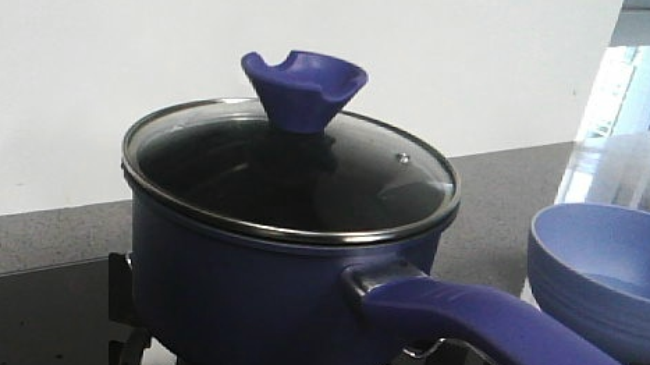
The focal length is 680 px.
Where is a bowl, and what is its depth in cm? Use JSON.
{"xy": [621, 273], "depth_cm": 53.3}
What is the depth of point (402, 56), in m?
0.675
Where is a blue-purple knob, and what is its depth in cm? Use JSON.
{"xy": [302, 89], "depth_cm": 30.2}
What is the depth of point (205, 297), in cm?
30.5
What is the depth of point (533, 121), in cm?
81.9
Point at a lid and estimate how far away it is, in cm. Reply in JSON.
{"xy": [198, 162], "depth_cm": 31.7}
